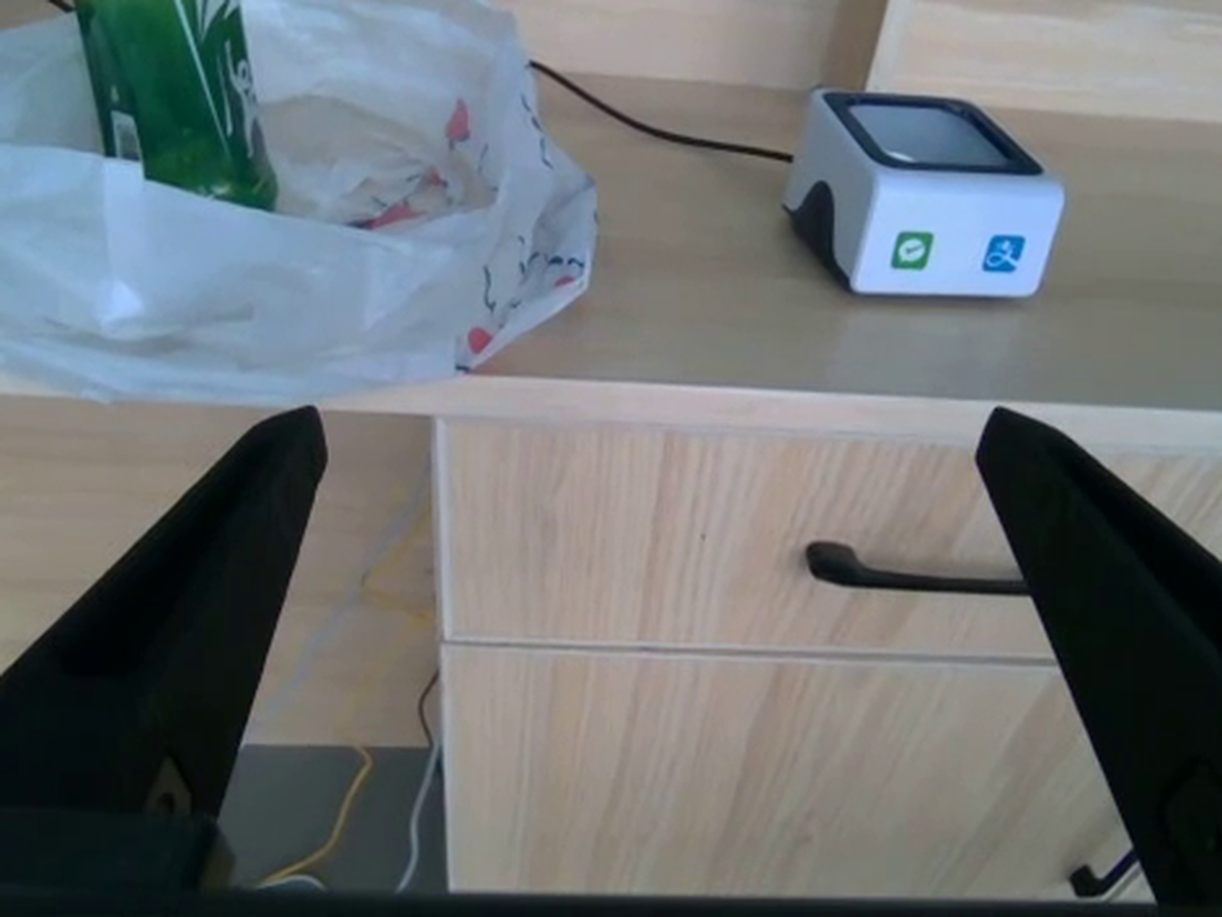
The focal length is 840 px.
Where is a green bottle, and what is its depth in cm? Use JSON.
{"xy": [164, 34], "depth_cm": 30.7}
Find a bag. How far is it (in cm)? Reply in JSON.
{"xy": [122, 288], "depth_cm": 20.4}
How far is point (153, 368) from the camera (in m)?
0.26
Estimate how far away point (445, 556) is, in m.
0.37
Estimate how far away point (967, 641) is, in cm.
41.3
